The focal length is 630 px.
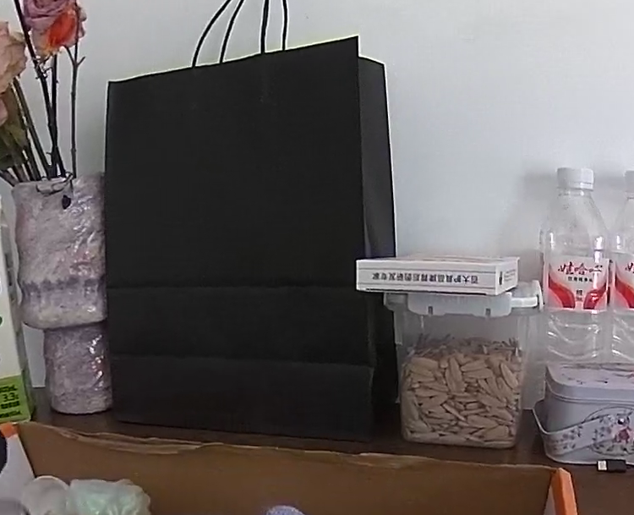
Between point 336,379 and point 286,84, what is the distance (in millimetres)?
245

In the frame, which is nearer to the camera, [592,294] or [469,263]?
[469,263]

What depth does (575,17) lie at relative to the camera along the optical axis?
529 millimetres

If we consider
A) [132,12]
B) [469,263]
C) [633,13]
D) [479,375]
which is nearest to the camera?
[469,263]

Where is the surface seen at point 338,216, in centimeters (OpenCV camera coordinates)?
(1.7, -3.2, 49.2)

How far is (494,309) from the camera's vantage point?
1.453 ft

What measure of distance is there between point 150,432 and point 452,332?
28.3 centimetres

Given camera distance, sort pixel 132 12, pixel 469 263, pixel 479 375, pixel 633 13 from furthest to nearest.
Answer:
pixel 132 12, pixel 633 13, pixel 479 375, pixel 469 263

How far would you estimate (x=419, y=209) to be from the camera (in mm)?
590

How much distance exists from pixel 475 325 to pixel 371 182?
0.138 meters

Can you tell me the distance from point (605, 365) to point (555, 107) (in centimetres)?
23.8

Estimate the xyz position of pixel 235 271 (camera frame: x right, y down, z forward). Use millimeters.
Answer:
(-68, 11, 528)

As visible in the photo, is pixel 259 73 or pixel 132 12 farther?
pixel 132 12

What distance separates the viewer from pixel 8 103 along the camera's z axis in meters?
0.531

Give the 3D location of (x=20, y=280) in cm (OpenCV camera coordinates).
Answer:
(-29.8, 1.0, 58.9)

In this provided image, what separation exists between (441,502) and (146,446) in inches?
6.46

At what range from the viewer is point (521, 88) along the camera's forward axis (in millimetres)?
551

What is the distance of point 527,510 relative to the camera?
0.864 feet

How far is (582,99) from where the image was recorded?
0.534 metres

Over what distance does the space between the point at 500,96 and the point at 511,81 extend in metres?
0.019

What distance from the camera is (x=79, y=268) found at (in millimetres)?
578

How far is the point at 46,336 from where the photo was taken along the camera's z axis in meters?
0.607
